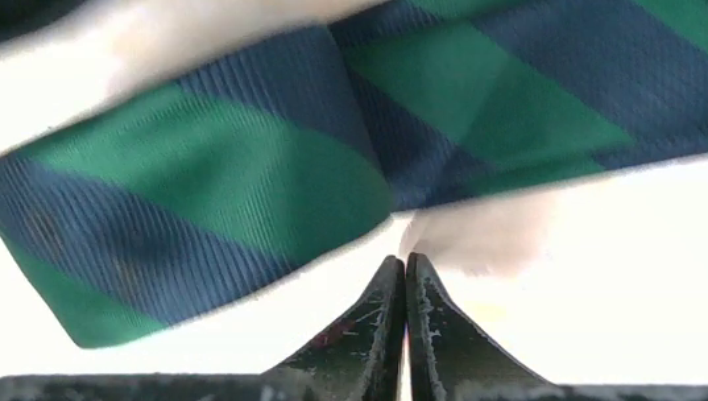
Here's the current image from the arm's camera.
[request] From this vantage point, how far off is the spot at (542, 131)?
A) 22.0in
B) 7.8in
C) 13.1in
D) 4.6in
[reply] D
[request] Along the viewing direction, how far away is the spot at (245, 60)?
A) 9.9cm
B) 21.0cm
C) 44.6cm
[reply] A
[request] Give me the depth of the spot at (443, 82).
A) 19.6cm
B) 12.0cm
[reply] B
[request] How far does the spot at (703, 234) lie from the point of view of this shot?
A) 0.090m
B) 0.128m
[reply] B
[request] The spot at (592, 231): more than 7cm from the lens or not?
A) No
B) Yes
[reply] B
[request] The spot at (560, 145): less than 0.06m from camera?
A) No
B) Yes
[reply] A
